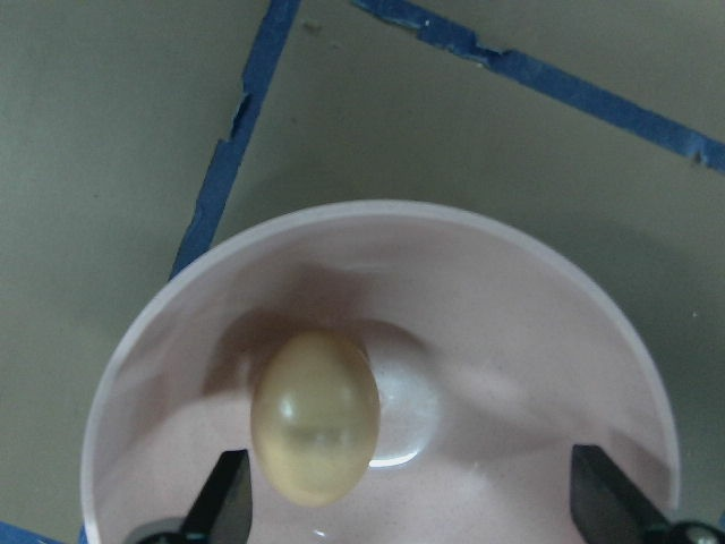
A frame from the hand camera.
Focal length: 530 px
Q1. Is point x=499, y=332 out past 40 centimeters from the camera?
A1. no

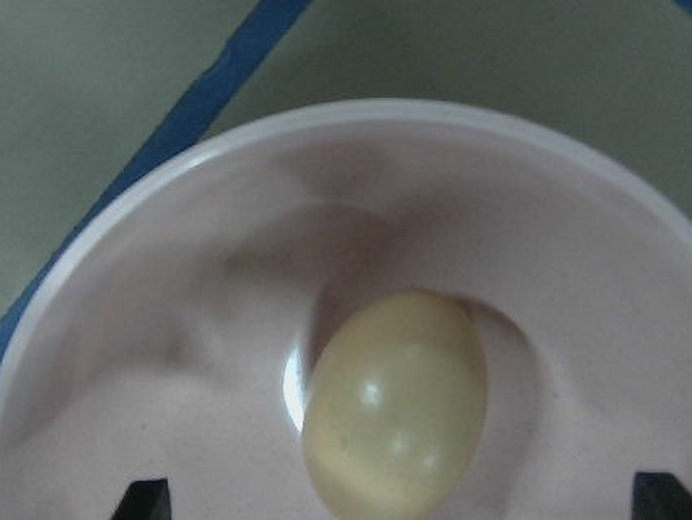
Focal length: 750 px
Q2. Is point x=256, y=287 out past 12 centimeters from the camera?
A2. yes

